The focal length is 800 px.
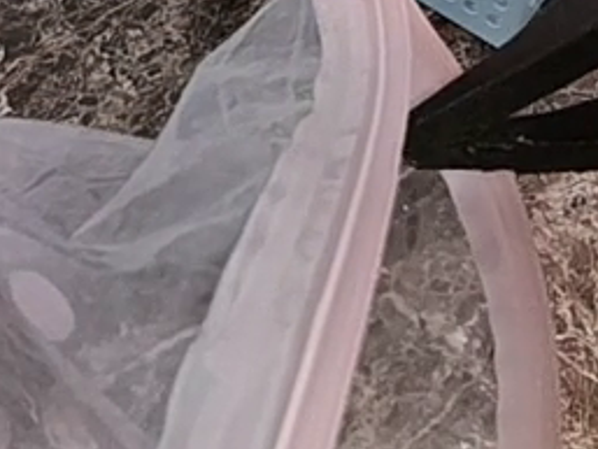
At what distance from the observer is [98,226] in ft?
1.22

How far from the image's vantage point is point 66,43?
423 millimetres

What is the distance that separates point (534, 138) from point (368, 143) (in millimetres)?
60

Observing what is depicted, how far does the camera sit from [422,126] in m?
0.15

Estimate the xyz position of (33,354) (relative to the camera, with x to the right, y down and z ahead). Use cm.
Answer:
(-11.9, 6.0, 34.4)

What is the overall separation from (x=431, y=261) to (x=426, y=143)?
24.0 centimetres

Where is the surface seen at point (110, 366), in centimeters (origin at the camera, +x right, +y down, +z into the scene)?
(-8.3, 6.3, 34.4)

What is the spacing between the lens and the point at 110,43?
42.7 centimetres

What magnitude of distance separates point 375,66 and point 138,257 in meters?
0.26

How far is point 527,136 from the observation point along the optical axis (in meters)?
0.16

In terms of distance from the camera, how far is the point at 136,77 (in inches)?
16.47

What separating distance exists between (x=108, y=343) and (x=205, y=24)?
194 millimetres

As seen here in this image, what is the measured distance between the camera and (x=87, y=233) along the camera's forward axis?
0.37 meters

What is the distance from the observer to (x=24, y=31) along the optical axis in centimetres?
42.3

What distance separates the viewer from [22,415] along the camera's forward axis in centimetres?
33.2

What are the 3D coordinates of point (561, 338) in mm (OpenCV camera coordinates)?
(130, 56, 379)
